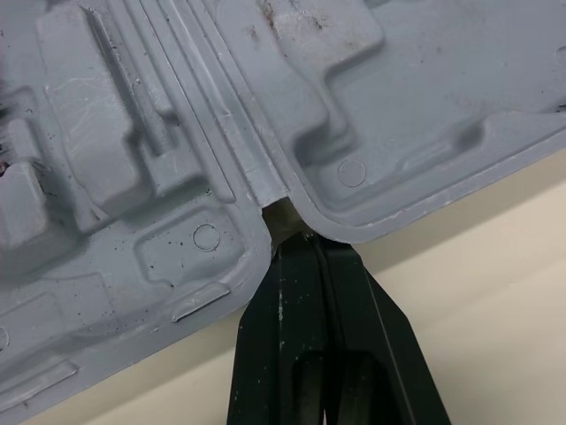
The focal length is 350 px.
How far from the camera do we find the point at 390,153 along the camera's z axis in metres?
0.100

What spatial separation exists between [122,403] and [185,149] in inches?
3.13

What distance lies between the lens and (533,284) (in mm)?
100

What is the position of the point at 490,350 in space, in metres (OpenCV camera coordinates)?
(0.060, 0.039, 0.099)

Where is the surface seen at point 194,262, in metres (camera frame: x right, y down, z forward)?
(-0.025, 0.014, 0.099)

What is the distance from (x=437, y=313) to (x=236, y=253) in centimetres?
6.2

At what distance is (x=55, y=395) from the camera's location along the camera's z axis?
0.290 feet

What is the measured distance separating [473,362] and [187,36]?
0.126m

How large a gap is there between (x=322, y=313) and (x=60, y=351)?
0.076 m

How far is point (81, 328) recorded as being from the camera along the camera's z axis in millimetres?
96

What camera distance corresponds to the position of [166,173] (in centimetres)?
9.8

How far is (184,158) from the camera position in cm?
9.8

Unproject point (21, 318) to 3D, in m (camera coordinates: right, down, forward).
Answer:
(-0.077, 0.031, 0.101)

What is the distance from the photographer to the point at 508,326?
0.100 m

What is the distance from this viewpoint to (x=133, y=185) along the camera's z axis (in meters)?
0.094

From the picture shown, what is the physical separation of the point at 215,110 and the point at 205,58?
0.053 ft

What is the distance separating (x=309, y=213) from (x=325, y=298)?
24mm

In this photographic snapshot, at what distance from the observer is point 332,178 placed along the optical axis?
99mm
